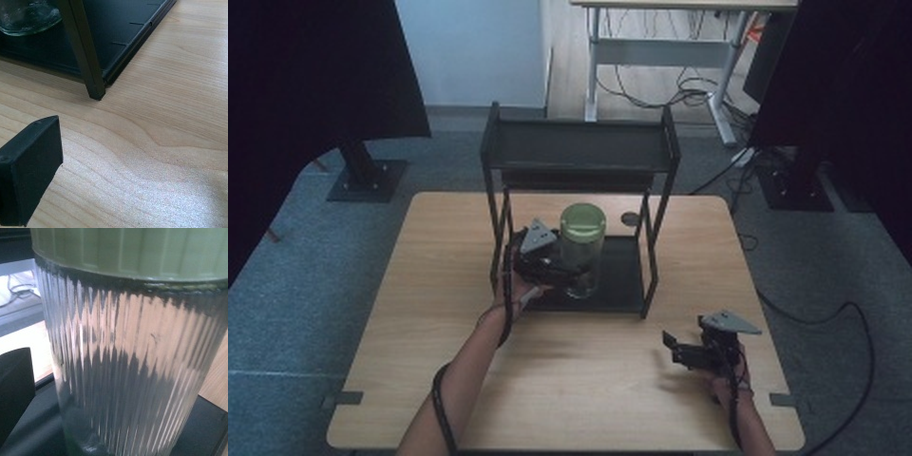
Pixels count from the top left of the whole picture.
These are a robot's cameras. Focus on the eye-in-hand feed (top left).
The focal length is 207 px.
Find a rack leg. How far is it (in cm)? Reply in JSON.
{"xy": [84, 52], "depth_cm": 13.1}
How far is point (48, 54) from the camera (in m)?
0.189
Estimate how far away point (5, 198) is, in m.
0.063
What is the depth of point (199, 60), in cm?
18.6
